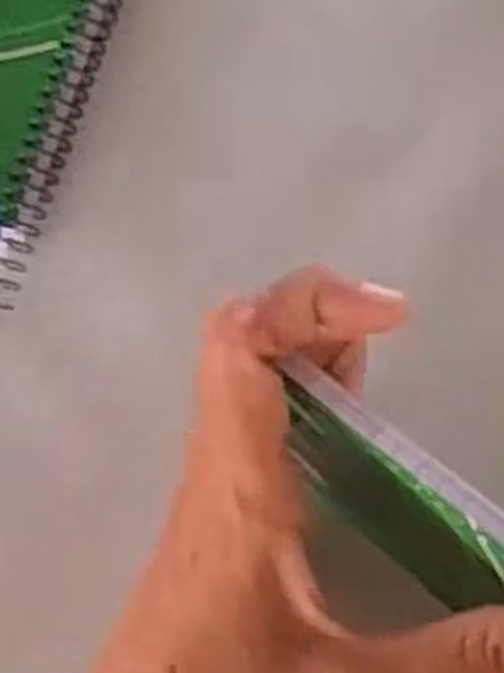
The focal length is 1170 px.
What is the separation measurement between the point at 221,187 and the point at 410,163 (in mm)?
60

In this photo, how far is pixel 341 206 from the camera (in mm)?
371

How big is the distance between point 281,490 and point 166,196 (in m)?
0.134

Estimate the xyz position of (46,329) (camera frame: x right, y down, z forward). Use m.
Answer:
(-0.062, -0.002, 0.351)

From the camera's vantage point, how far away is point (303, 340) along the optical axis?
0.264m

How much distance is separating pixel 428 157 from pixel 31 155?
0.125 metres

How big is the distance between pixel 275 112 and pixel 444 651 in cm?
18.9

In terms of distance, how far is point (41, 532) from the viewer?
0.328 meters

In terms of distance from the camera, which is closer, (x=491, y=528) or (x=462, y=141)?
(x=491, y=528)

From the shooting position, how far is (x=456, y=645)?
265 millimetres

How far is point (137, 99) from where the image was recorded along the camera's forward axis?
0.382 metres

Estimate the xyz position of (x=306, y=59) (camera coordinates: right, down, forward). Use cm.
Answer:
(1.7, -8.9, 39.0)

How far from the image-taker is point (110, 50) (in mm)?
388

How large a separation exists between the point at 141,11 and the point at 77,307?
4.17 inches

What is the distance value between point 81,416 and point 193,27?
0.449 ft

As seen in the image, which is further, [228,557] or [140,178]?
[140,178]

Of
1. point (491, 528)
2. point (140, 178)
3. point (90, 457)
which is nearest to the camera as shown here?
point (491, 528)

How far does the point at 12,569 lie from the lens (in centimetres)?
32.2

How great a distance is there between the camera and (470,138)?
0.386m

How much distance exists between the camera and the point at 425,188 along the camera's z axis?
378 mm

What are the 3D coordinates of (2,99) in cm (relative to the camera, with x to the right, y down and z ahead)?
(-7.9, -7.4, 37.3)

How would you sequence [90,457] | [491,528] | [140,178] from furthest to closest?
[140,178], [90,457], [491,528]

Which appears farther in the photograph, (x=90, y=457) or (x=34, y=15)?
(x=34, y=15)
